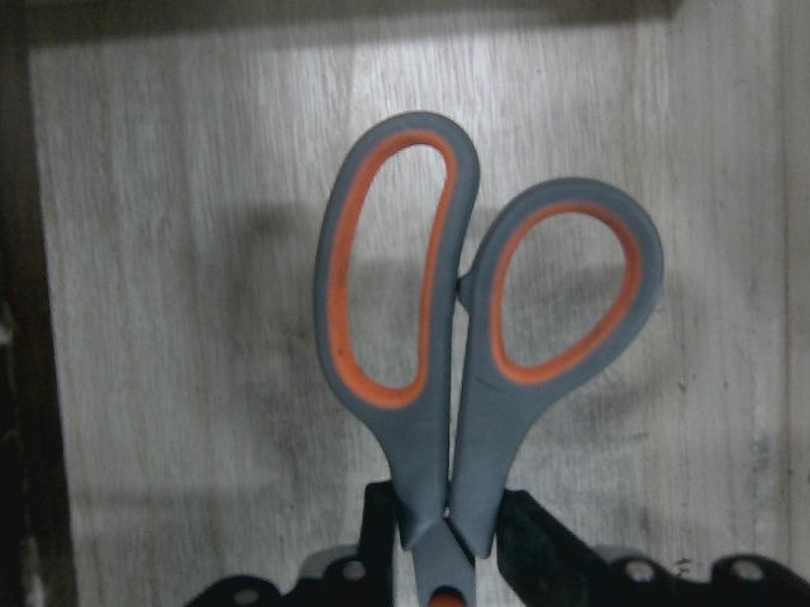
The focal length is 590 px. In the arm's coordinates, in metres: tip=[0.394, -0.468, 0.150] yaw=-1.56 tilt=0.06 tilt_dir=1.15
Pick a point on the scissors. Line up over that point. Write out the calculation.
Scissors: at (446, 519)
Where the gripper would land: (451, 516)
Offset right in the image ~ -0.002 m
Offset up in the image ~ 0.004 m
Image right, in the arm's axes = (cos(yaw), sin(yaw)) = (cos(-1.56), sin(-1.56)) = (0.011, -1.000)
Image up, in the arm's axes = (-sin(yaw), cos(yaw)) = (1.000, 0.011)
Move = offset right * image right + offset up * image up = -0.002 * (0.011, -1.000) + 0.004 * (1.000, 0.011) = (0.004, 0.002) m
Target = tip + move = (0.394, -0.468) + (0.004, 0.002) = (0.398, -0.466) m
Distance to move = sqrt(0.004**2 + 0.002**2) = 0.004 m
Already lined up (within 0.02 m)? 0.004 < 0.02, so yes
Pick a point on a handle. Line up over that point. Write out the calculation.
Handle: at (409, 417)
Where the gripper would land: (451, 516)
Offset right in the image ~ -0.010 m
Offset up in the image ~ 0.032 m
Image right, in the arm's axes = (cos(yaw), sin(yaw)) = (cos(-1.56), sin(-1.56)) = (0.011, -1.000)
Image up, in the arm's axes = (-sin(yaw), cos(yaw)) = (1.000, 0.011)
Move = offset right * image right + offset up * image up = -0.010 * (0.011, -1.000) + 0.032 * (1.000, 0.011) = (0.032, 0.010) m
Target = tip + move = (0.394, -0.468) + (0.032, 0.010) = (0.426, -0.458) m
Distance to move = sqrt(0.032**2 + 0.010**2) = 0.034 m
Already lined up (within 0.02 m)? 0.034 >= 0.02, so no
